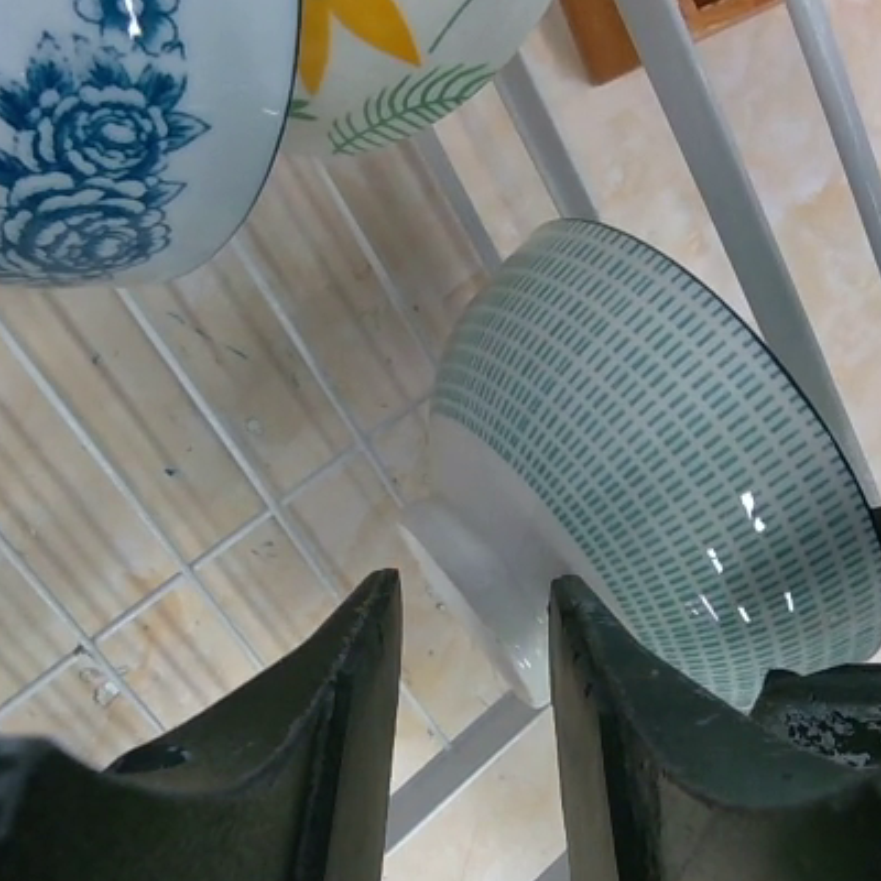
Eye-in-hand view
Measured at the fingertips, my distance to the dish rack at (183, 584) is 5 inches.
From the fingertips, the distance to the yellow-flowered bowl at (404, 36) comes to 4 inches.
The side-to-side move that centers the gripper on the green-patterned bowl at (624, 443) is 1 inch to the right.
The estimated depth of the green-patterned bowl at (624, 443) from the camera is 6 inches.
